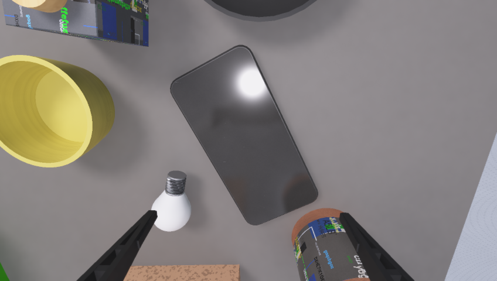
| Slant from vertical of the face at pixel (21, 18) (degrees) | 90 |
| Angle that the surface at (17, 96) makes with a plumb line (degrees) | 10 |
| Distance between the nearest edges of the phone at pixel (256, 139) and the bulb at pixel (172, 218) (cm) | 2.5 |
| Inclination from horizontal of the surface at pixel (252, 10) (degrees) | 51 |
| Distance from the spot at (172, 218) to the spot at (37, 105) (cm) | 15.6 |
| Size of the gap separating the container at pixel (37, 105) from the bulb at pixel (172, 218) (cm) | 6.1 |
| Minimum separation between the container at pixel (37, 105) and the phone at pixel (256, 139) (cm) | 5.2 |
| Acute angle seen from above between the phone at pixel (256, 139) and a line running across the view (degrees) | 63 |
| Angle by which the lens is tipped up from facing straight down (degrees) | 17 |
